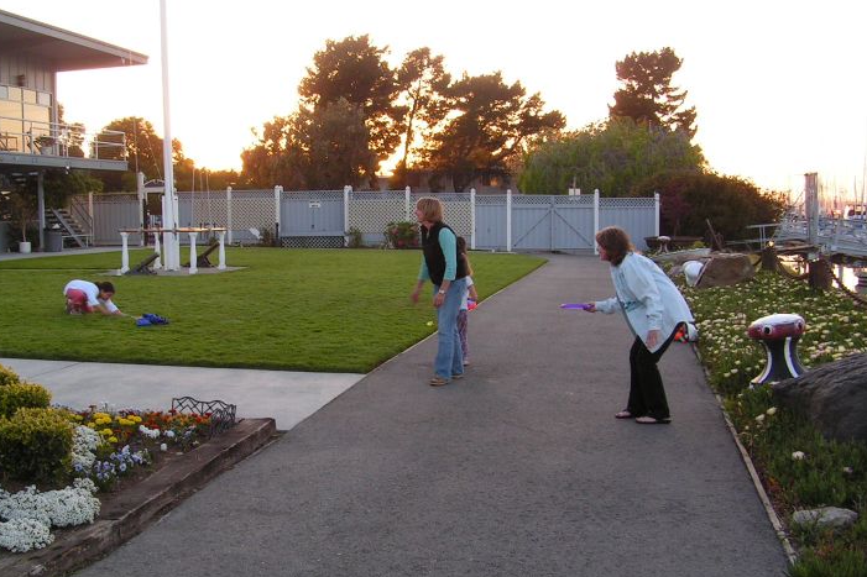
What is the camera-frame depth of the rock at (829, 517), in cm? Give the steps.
Opposite edges: (791, 517), (857, 517)
Physical span across the line of sight: about 32.0 cm
Span in pixels = 857 - 791 = 66 px
Focal length: about 950 px
Distance from the camera = focal length * physical span / span in pixels = 950 * 32.0 / 66 = 460.6 cm
